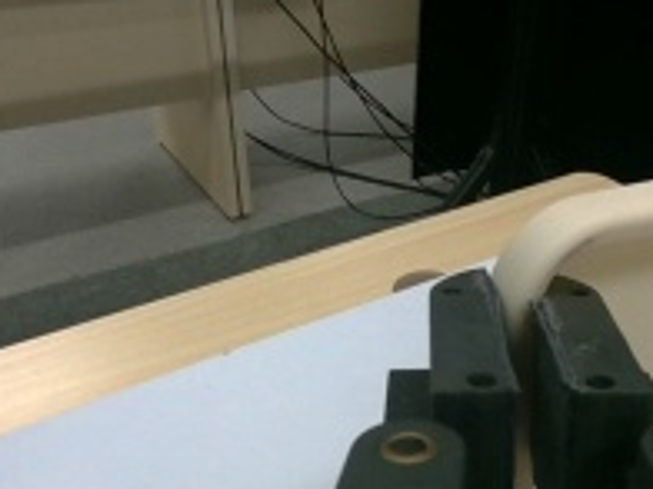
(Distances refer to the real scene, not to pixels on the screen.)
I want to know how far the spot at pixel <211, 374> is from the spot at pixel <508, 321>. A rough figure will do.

about 32 centimeters

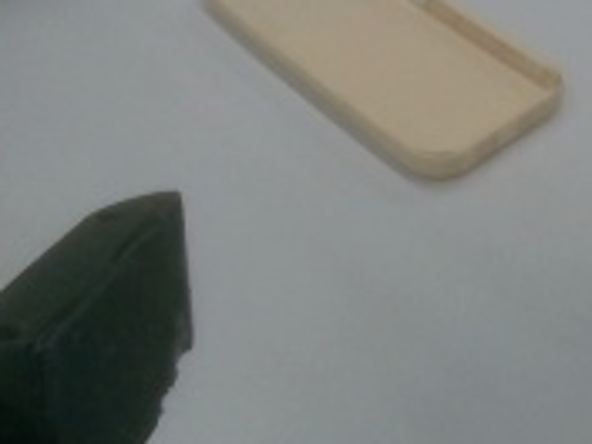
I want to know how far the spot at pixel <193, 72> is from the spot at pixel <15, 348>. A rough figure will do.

about 26 centimeters

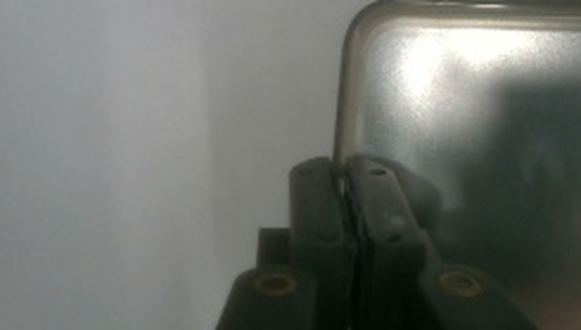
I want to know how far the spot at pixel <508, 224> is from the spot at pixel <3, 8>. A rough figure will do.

about 17 centimeters

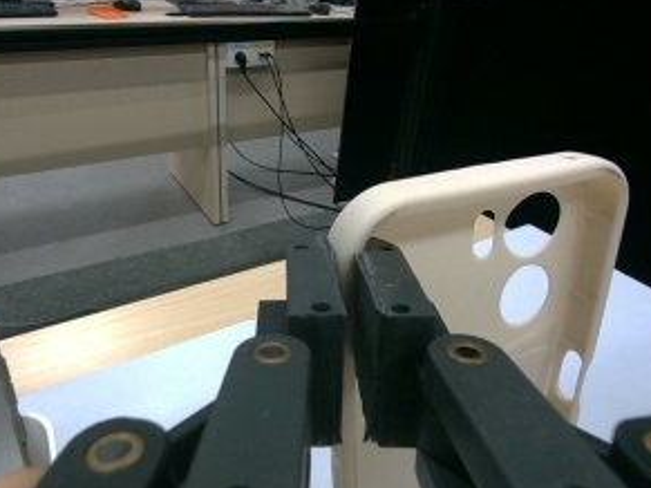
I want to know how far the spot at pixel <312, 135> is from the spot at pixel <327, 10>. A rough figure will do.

about 50 centimeters

